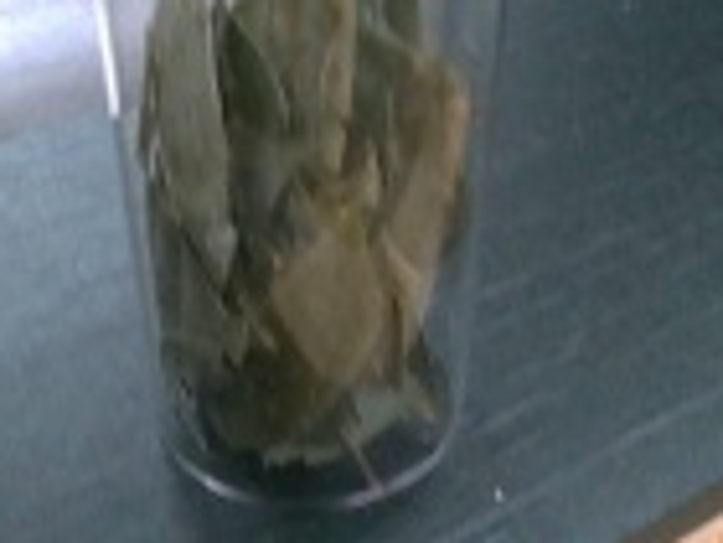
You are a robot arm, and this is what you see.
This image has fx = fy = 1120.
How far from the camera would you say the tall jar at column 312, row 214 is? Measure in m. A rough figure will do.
0.19
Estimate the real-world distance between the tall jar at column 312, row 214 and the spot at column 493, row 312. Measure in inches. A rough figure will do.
4
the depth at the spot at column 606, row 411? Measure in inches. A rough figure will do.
9
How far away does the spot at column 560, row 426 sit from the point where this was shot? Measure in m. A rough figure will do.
0.24
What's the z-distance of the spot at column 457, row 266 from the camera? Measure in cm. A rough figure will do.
21
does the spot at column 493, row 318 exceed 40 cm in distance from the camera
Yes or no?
No
